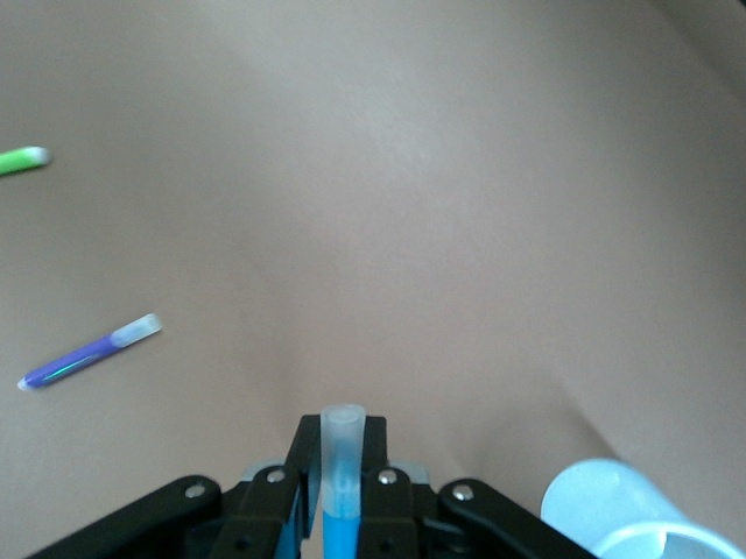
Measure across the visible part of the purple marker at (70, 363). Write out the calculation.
Physical size ≈ 13.3 cm
Opposite edges: (20, 388), (158, 320)
Size in the image = sqrt((158 - 20)^2 + (388 - 320)^2) = 154 px
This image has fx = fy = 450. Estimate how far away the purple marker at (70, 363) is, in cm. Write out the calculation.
Depth = focal length * physical size / size in the image = 450 * 13.3 / 154 = 38.9 cm
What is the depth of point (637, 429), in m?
0.30
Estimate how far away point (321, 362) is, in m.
0.34
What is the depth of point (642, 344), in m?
0.30
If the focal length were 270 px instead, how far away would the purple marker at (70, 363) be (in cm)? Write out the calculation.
Depth = focal length * physical size / size in the image = 270 * 13.3 / 154 = 23.3 cm
